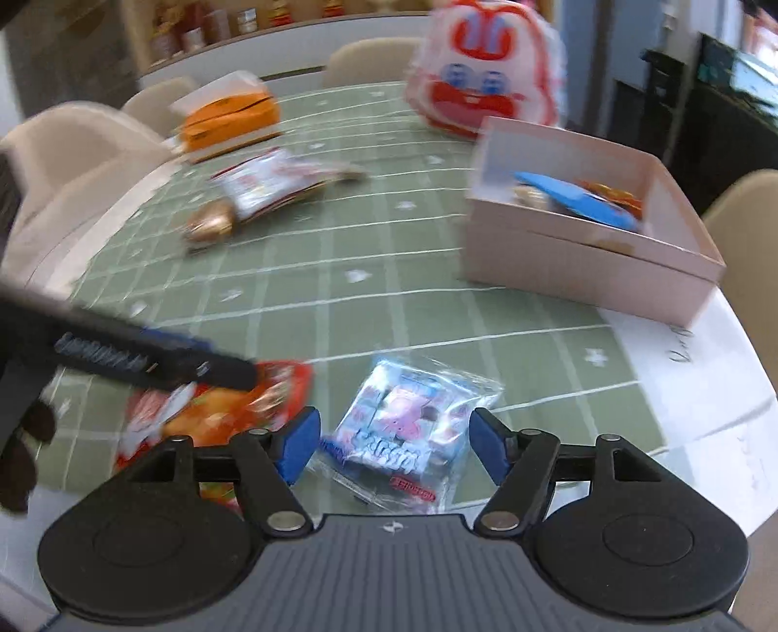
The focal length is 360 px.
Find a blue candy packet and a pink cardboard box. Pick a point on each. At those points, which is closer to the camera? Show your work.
Blue candy packet: pixel (408, 428), depth ≈ 17.0 cm
Pink cardboard box: pixel (583, 272), depth ≈ 22.1 cm
Comparison: 17.0 < 22.1
Closer: blue candy packet
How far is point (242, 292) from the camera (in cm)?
26.3
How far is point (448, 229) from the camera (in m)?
0.30
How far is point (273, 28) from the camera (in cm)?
94.5
